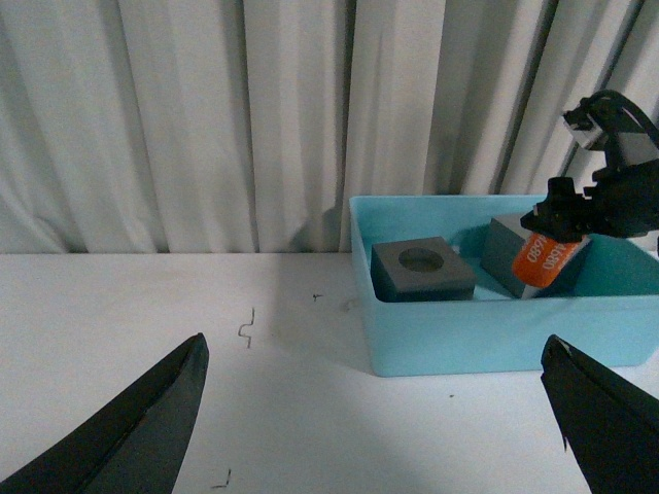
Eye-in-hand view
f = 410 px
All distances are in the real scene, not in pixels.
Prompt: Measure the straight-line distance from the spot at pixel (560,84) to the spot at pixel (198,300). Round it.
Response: 21 inches

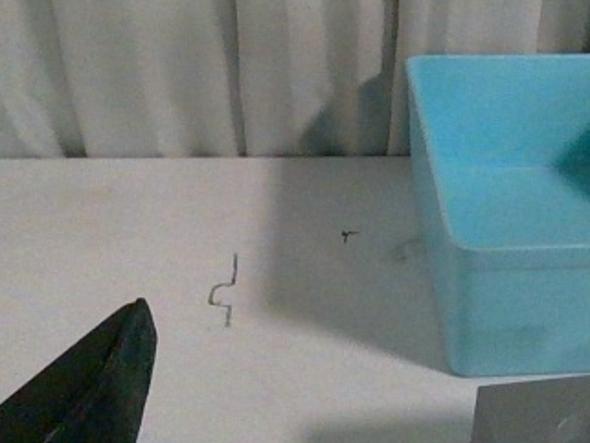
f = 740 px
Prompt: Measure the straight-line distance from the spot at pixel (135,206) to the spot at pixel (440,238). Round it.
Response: 11 inches

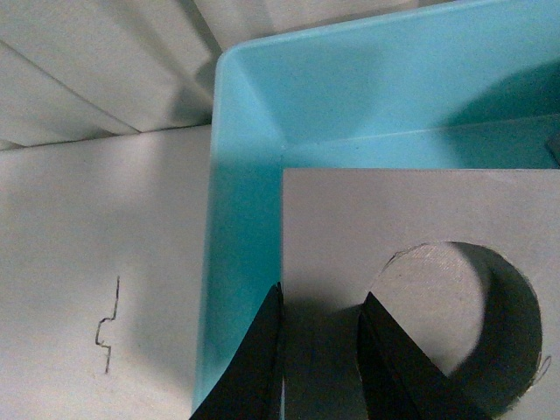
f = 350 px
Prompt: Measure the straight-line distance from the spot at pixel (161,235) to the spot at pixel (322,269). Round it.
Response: 9 inches

